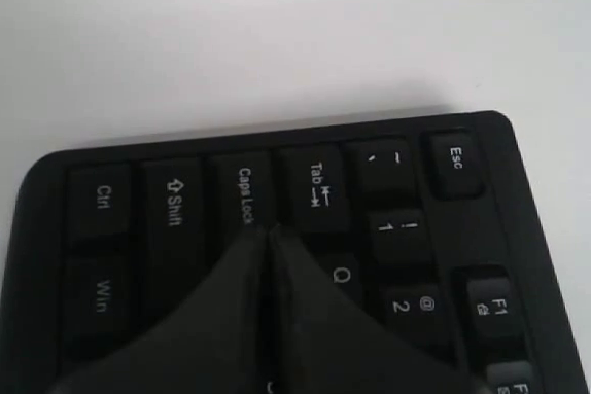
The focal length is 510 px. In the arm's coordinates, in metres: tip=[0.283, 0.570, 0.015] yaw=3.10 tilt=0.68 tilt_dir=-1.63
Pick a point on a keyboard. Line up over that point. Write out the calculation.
Keyboard: pixel (411, 209)
Where the gripper would land: (263, 293)
Error right in the picture ≈ 0.037 m
Error up in the picture ≈ 0.021 m
Picture right, in the arm's axes = (cos(yaw), sin(yaw)) = (cos(3.10), sin(3.10)) = (-0.999, 0.042)
Picture up, in the arm's axes = (-sin(yaw), cos(yaw)) = (-0.042, -0.999)
Move = error right × picture right + error up × picture up = 0.037 × (-0.999, 0.042) + 0.021 × (-0.042, -0.999) = (-0.038, -0.019) m
Target = tip + move = (0.283, 0.570) + (-0.038, -0.019) = (0.245, 0.551) m
Distance to move = √((-0.038)² + (-0.019)²) = 0.042 m
Already lined up (within 0.02 m)? 0.042 ≥ 0.02, so no
